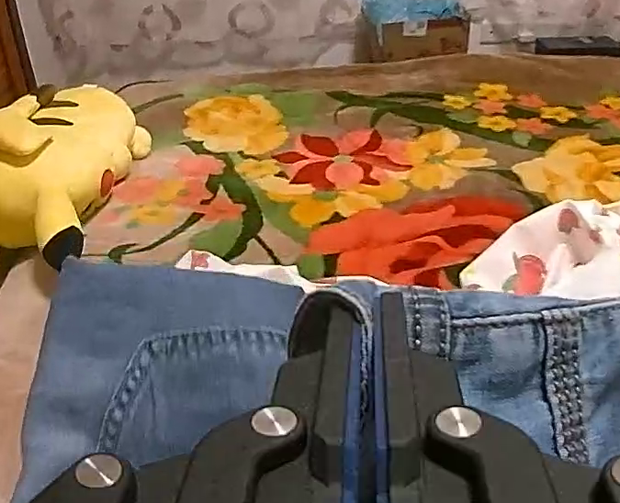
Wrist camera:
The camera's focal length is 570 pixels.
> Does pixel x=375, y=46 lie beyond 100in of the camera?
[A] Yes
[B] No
B
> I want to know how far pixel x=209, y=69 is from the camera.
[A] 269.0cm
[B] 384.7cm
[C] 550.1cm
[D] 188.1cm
D
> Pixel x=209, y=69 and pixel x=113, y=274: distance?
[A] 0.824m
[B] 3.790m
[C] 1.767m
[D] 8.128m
C
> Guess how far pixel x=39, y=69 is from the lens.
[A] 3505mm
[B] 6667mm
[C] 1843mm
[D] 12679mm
C
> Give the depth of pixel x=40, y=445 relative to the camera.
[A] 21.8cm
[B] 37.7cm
A
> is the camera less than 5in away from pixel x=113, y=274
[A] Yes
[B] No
B
